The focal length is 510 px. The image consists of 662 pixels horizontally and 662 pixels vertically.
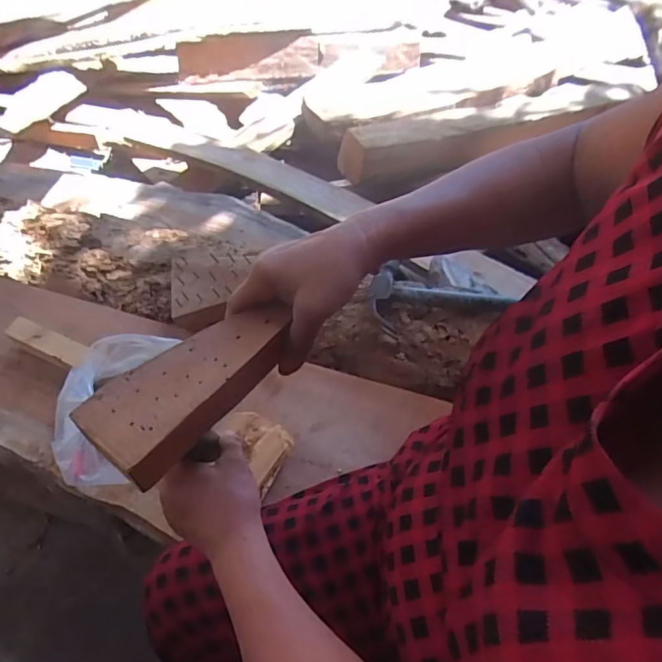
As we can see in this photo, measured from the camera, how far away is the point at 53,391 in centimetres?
73.5

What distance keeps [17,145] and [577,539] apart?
6.602ft

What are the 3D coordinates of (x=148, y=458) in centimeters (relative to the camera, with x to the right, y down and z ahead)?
(-11.6, 8.1, 31.0)

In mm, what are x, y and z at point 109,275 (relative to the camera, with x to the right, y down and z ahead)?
(-402, -100, 888)

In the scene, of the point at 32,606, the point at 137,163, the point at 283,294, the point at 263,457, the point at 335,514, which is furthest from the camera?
the point at 137,163

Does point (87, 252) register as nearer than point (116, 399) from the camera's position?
No

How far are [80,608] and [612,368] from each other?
92.2 cm

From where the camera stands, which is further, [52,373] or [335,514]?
[52,373]

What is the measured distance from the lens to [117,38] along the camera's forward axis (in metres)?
2.200

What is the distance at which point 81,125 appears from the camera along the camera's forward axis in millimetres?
1657

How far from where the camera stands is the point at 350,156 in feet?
3.858

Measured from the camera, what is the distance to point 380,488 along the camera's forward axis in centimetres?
45.8

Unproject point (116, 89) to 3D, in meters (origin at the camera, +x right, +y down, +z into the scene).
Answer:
(-0.803, -0.897, 1.856)

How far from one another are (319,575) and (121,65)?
219.3cm

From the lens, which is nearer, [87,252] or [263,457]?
[263,457]

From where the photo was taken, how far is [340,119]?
1.306 m

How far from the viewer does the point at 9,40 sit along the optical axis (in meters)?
2.047

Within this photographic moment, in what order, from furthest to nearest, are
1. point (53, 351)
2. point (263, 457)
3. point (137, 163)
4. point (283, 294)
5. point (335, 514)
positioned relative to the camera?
1. point (137, 163)
2. point (53, 351)
3. point (263, 457)
4. point (335, 514)
5. point (283, 294)

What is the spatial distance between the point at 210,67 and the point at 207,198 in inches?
41.37

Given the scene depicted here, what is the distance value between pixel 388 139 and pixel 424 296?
24.95 inches

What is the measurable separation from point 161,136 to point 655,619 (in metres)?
1.451

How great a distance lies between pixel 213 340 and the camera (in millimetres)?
365

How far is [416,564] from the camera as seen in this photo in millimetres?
337
